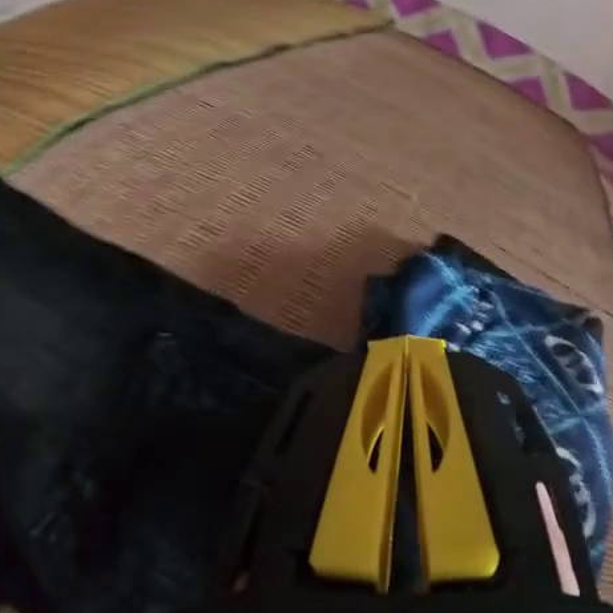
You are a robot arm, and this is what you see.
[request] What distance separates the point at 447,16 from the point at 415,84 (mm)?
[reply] roughly 883 mm
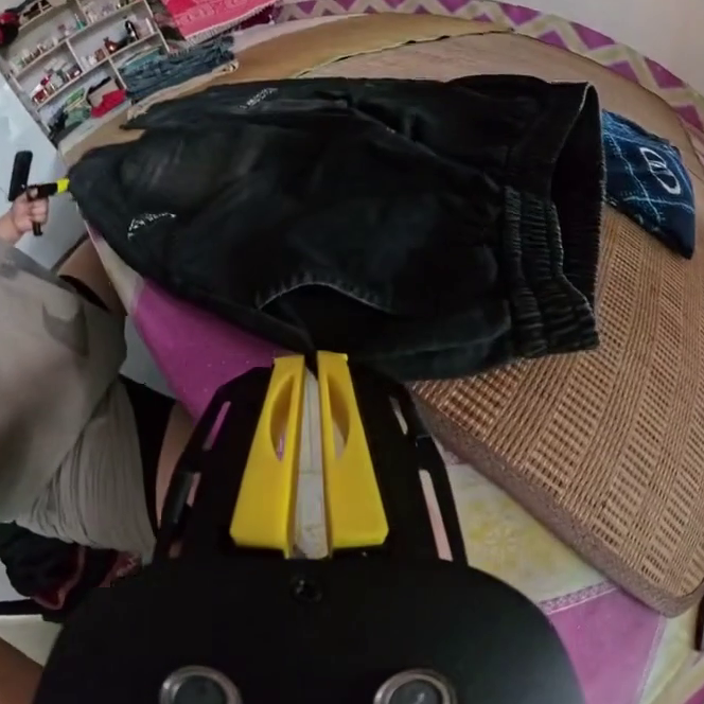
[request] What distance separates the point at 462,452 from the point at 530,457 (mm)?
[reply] roughly 58 mm
